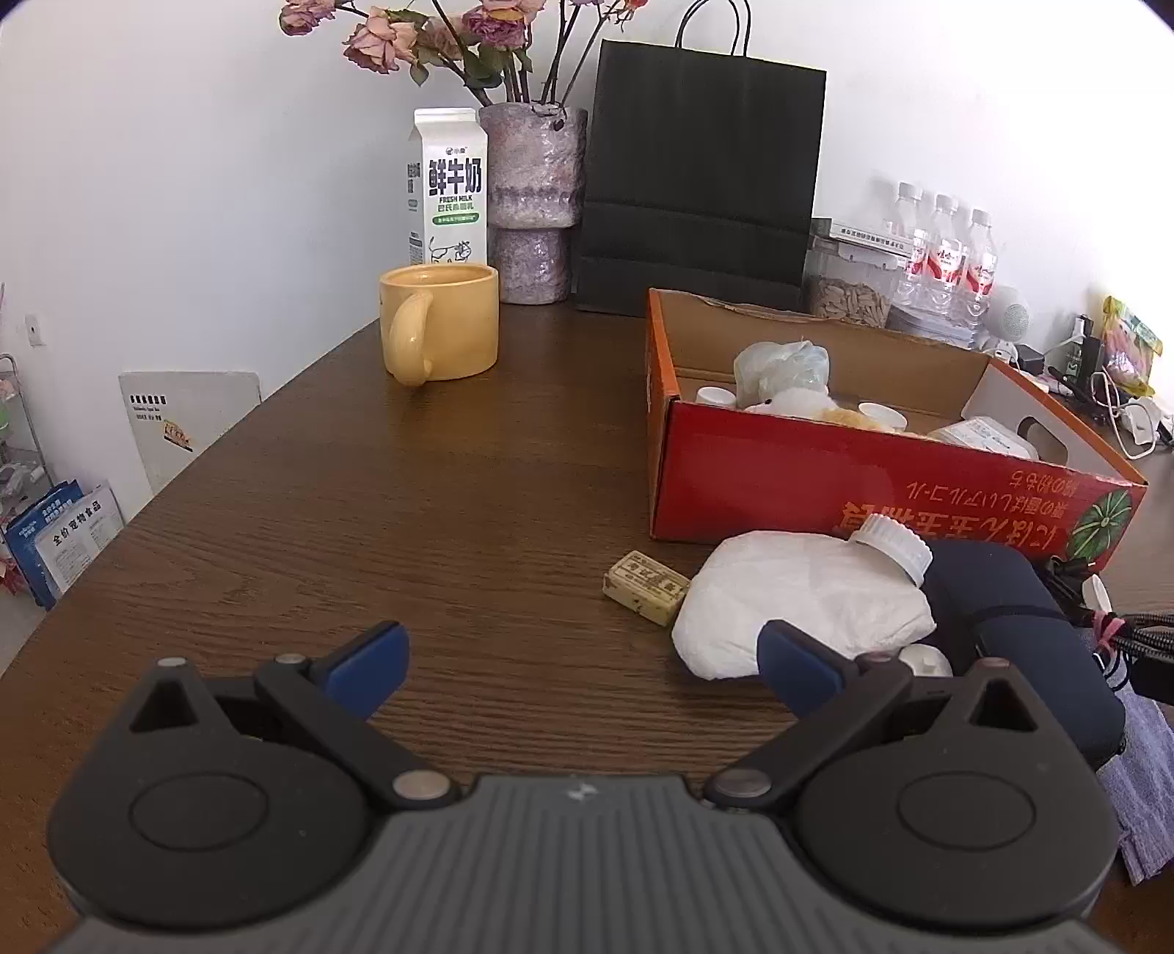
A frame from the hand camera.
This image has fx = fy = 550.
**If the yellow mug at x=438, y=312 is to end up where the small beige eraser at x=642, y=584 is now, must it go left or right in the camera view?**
right

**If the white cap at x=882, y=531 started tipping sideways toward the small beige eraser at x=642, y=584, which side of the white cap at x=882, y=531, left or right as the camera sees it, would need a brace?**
left

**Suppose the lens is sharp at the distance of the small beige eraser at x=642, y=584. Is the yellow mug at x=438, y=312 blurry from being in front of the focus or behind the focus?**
behind the focus

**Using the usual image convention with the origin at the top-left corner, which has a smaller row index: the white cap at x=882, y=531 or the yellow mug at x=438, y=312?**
the yellow mug

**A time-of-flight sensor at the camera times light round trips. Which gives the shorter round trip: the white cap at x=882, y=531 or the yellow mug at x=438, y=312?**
the white cap

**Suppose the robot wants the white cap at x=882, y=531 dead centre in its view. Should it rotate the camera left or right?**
right

